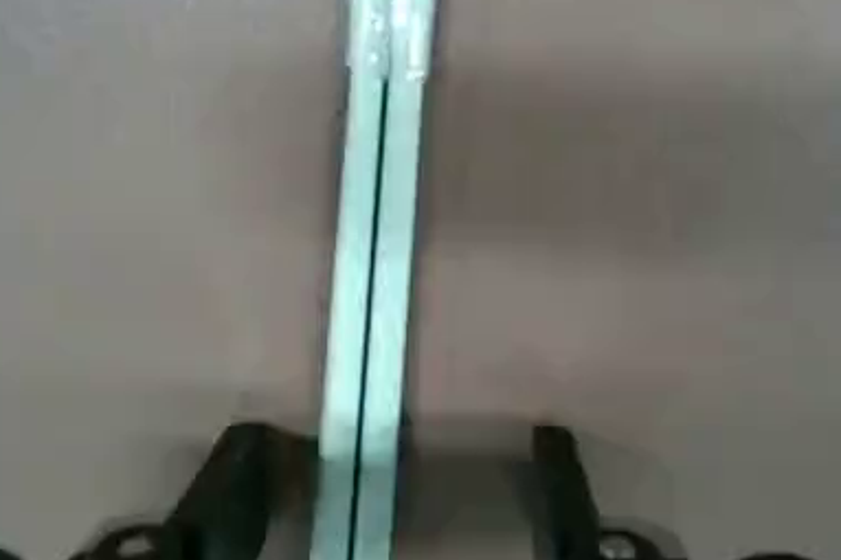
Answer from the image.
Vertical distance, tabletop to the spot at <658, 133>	0.00 m
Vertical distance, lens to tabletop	0.14 m
